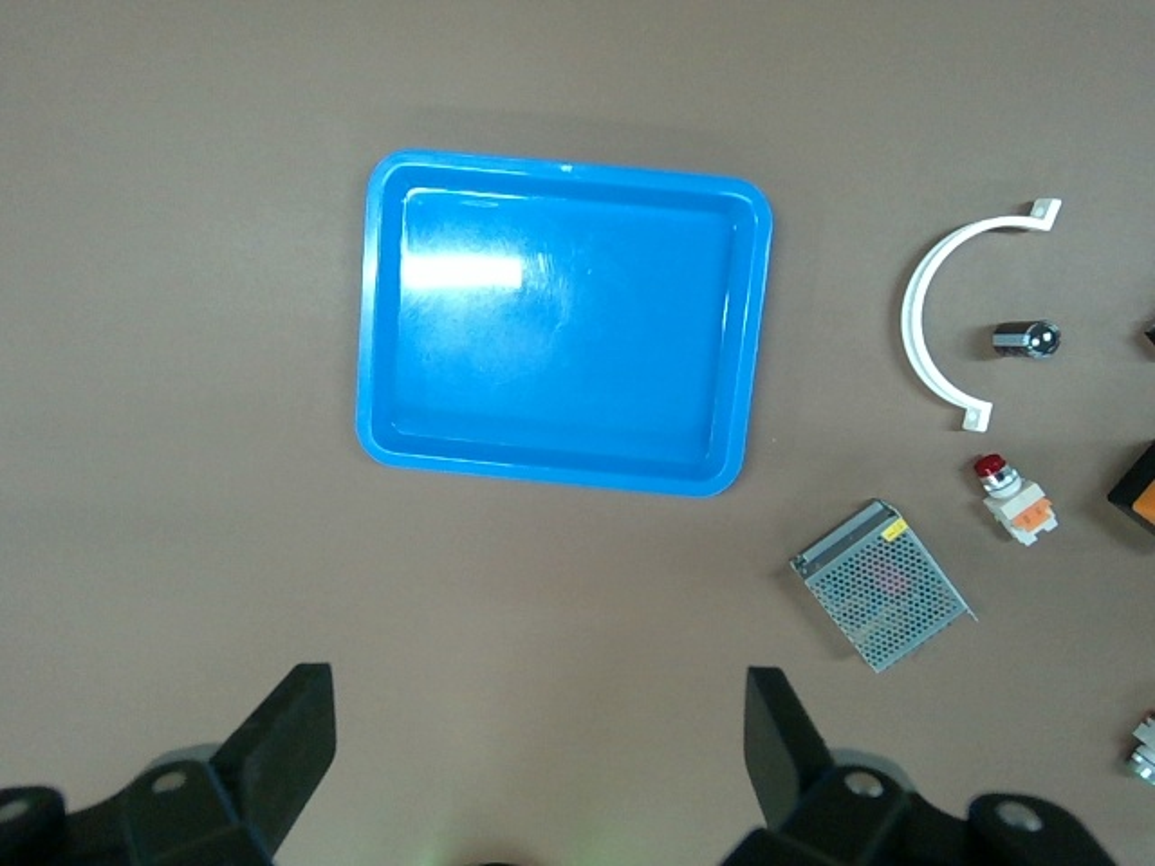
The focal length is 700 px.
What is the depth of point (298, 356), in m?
0.623
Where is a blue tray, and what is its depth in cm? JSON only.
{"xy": [563, 314], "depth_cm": 61.0}
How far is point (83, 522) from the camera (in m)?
0.651
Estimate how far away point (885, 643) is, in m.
0.613
